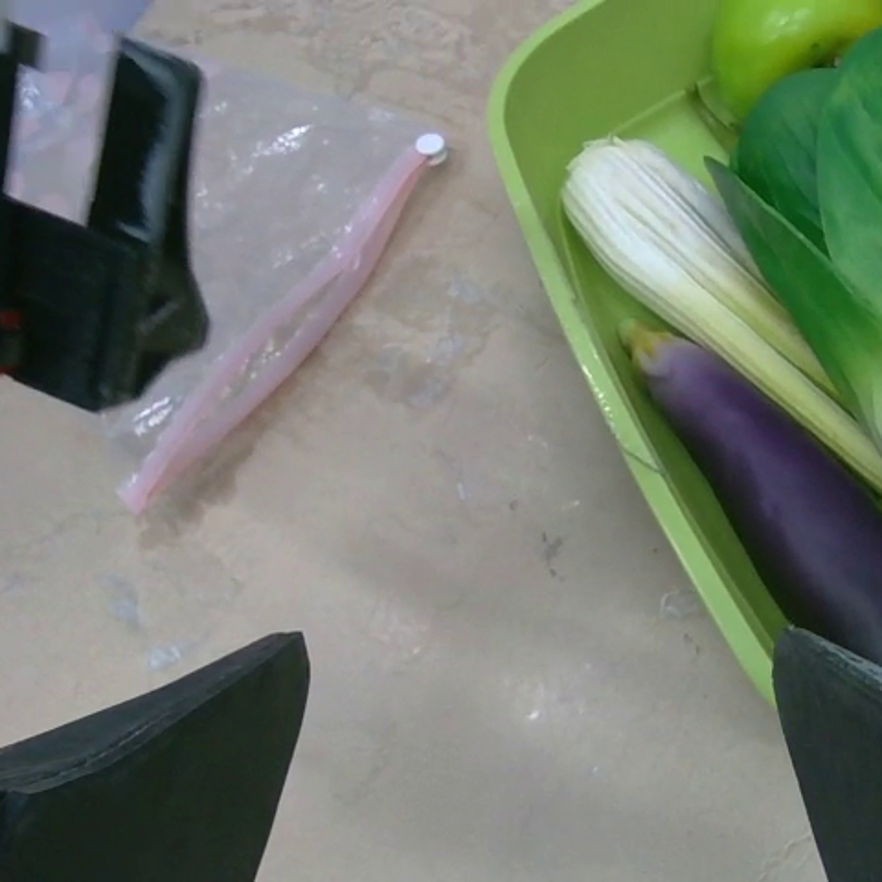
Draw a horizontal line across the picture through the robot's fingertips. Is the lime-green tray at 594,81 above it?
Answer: Yes.
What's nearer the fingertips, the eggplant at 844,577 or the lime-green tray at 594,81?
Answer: The eggplant is the closer one.
